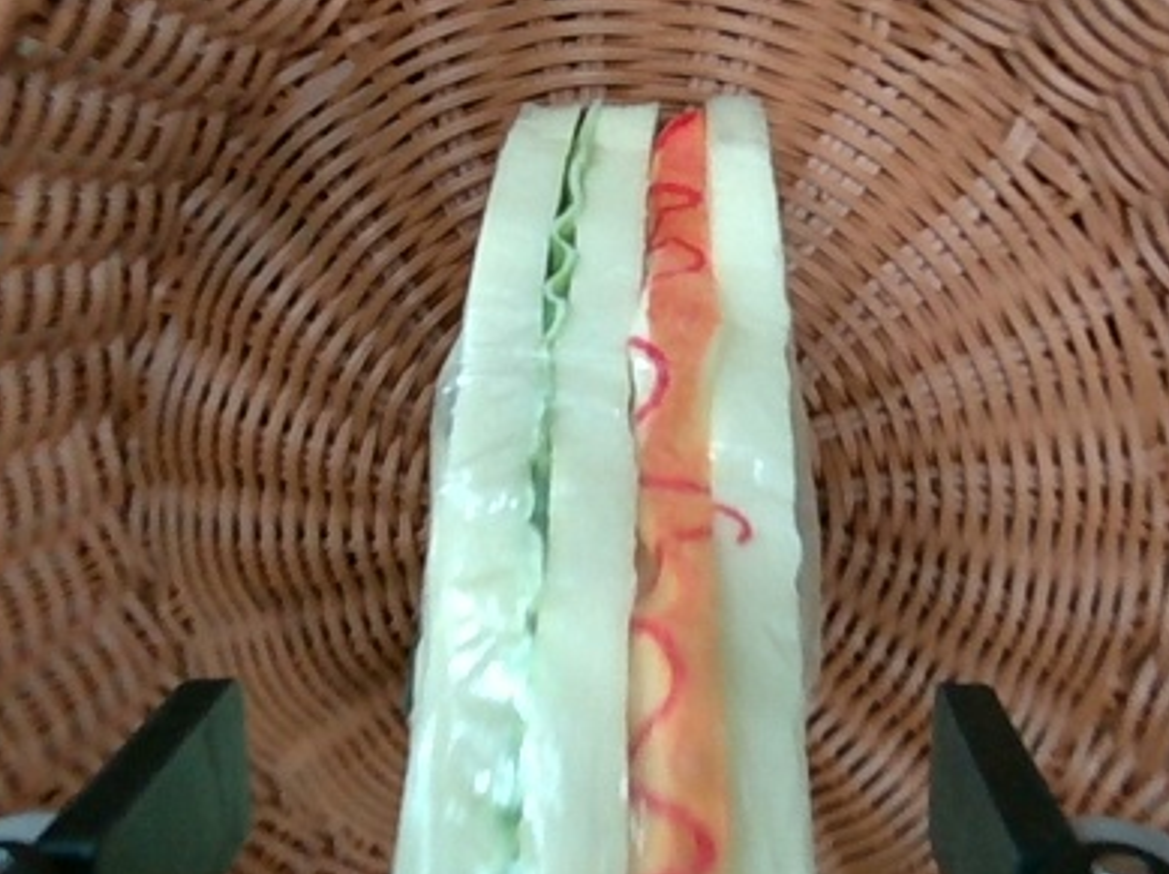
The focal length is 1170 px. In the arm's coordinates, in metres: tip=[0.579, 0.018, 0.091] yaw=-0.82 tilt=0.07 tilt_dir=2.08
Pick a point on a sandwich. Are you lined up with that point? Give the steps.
Sandwich: pixel (620, 551)
Where the gripper would land: (597, 700)
Offset right in the image ~ 0.003 m
Offset up in the image ~ 0.024 m
Image right, in the arm's axes = (cos(yaw), sin(yaw)) = (cos(-0.82), sin(-0.82)) = (0.682, -0.731)
Image up, in the arm's axes = (-sin(yaw), cos(yaw)) = (0.731, 0.682)
Move = offset right * image right + offset up * image up = 0.003 * (0.682, -0.731) + 0.024 * (0.731, 0.682) = (0.020, 0.014) m
New position = tip + move = (0.579, 0.018) + (0.020, 0.014) = (0.599, 0.032) m
Length of the move = sqrt(0.020**2 + 0.014**2) = 0.024 m
Lined up (within 0.02 m)? 0.024 >= 0.02, so no
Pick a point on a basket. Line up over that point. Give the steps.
Basket: pixel (1155, 193)
Where the gripper would land: (597, 700)
Offset right in the image ~ 0.097 m
Offset up in the image ~ 0.068 m
Image right, in the arm's axes = (cos(yaw), sin(yaw)) = (cos(-0.82), sin(-0.82)) = (0.682, -0.731)
Image up, in the arm's axes = (-sin(yaw), cos(yaw)) = (0.731, 0.682)
Move = offset right * image right + offset up * image up = 0.097 * (0.682, -0.731) + 0.068 * (0.731, 0.682) = (0.116, -0.025) m
New position = tip + move = (0.579, 0.018) + (0.116, -0.025) = (0.695, -0.007) m
Length of the move = sqrt(0.116**2 + (-0.025)**2) = 0.119 m
Lined up to begin with (within 0.02 m)? 0.119 >= 0.02, so no
